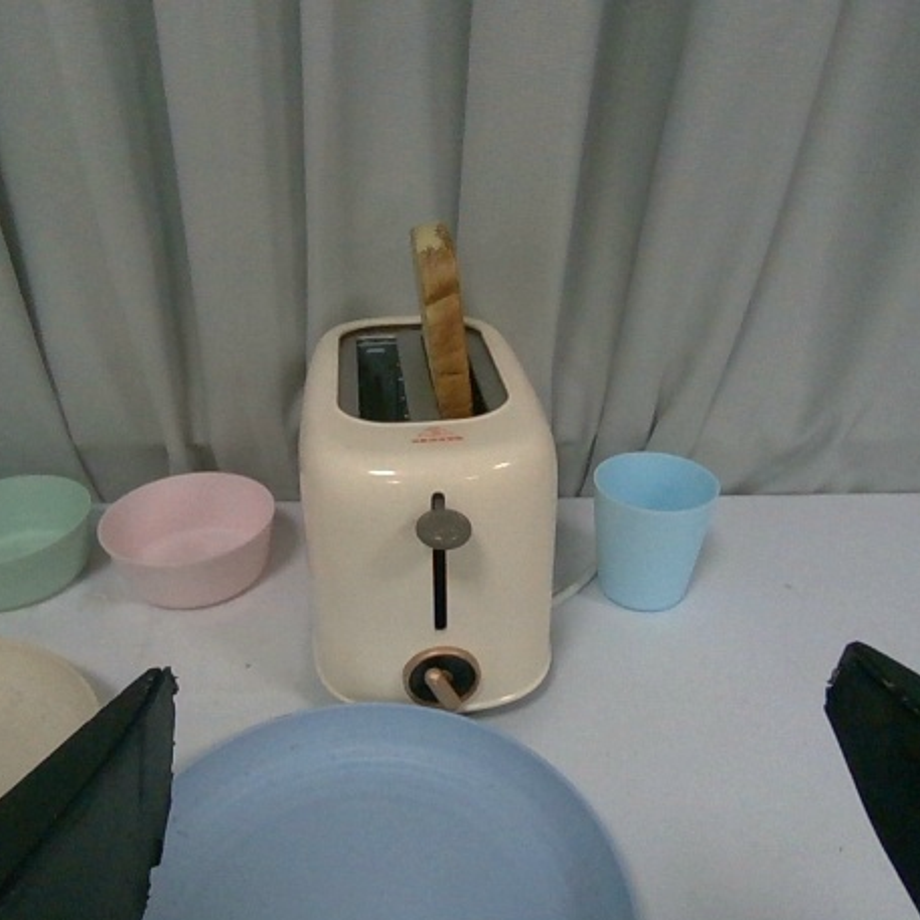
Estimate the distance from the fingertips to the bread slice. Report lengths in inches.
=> About 13.4 in.
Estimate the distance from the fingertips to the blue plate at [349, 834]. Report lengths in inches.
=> About 11.9 in.
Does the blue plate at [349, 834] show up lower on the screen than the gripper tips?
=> Yes.
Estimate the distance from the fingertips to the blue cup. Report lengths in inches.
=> About 16.2 in.
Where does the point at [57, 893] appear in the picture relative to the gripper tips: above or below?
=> Below.
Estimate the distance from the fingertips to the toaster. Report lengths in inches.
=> About 10.1 in.
